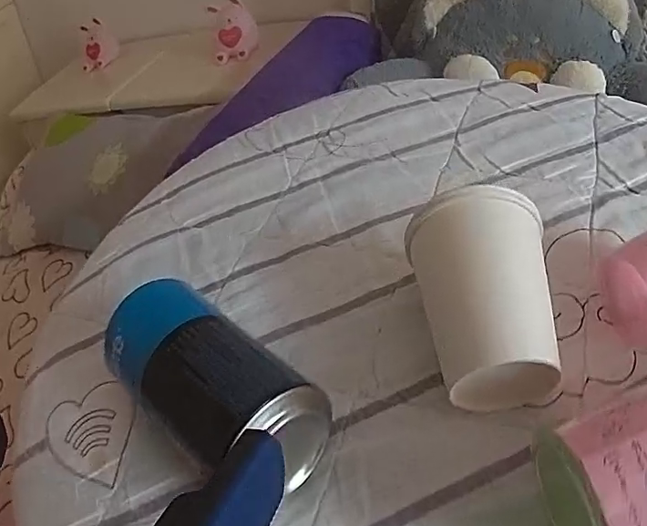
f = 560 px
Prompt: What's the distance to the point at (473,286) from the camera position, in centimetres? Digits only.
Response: 24.5

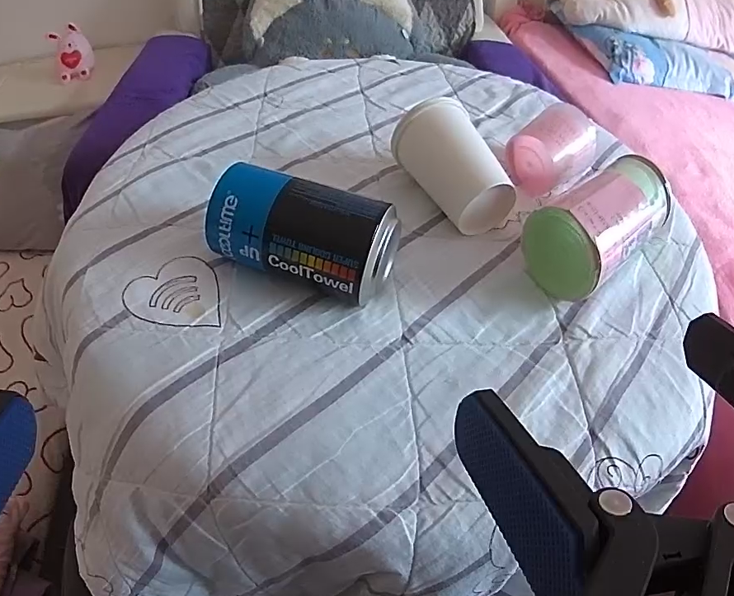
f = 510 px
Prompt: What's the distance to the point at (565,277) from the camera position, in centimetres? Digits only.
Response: 32.6

